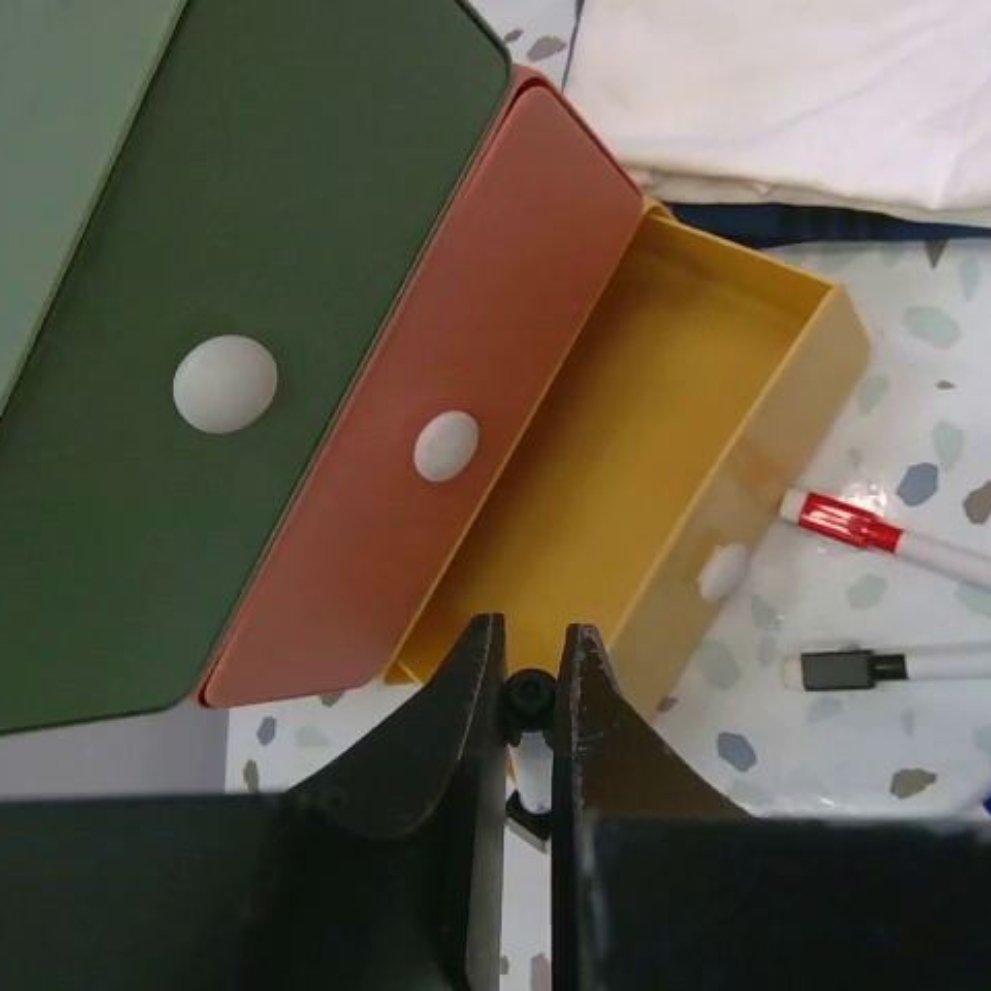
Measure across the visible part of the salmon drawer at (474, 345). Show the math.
Actual size ~ 18.2 cm
Edges: (291, 694), (587, 132)
Size in the image = sqrt((587 - 291)**2 + (694 - 132)**2) = 635 px
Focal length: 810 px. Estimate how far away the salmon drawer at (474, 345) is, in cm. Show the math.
Distance = focal length * actual size / size in the image = 810 * 18.2 / 635 = 23.2 cm
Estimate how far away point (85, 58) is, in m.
0.14
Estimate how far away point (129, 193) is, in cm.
13.6
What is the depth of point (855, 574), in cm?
28.0
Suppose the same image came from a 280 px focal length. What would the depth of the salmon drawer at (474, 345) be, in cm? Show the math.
Distance = focal length * actual size / size in the image = 280 * 18.2 / 635 = 8.0 cm
